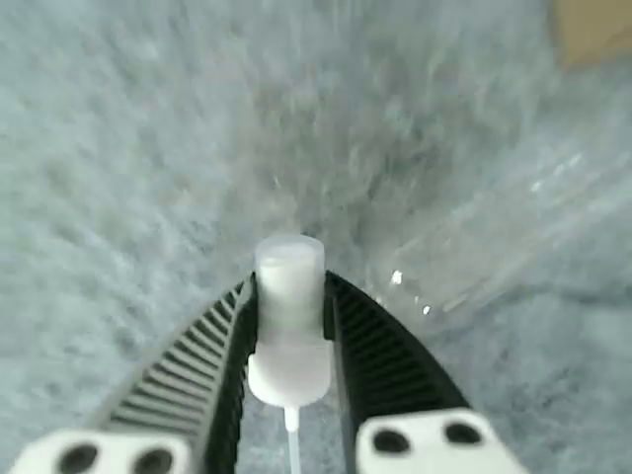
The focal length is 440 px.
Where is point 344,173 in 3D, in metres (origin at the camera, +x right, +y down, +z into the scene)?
(0.012, -0.027, 0.180)

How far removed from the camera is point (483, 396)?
0.185 m

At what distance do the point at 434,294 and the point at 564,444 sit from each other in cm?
8.3

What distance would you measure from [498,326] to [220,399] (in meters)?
0.133

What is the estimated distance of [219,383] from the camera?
90 mm

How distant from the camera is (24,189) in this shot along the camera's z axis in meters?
0.191

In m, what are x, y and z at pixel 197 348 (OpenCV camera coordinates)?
(-0.026, 0.024, 0.099)

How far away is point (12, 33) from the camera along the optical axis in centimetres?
18.5

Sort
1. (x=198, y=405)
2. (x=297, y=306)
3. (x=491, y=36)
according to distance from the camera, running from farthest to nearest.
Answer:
(x=491, y=36)
(x=297, y=306)
(x=198, y=405)

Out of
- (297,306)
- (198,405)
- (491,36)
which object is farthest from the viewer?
(491,36)

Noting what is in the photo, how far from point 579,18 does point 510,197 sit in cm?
6.9

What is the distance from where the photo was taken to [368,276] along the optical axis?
7.22 inches

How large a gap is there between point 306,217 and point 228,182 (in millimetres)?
35

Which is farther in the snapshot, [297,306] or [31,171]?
[31,171]

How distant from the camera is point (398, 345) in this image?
10.1 centimetres

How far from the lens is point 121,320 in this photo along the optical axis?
0.193 meters

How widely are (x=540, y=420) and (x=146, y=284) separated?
0.572 ft

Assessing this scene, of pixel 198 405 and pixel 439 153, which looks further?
pixel 439 153

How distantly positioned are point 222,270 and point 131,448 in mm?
118

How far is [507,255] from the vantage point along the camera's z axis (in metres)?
0.179

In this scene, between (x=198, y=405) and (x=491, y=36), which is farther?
(x=491, y=36)

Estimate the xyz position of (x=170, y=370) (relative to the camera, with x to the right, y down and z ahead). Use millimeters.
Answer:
(-30, 27, 93)

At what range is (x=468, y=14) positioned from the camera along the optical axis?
17.0 centimetres
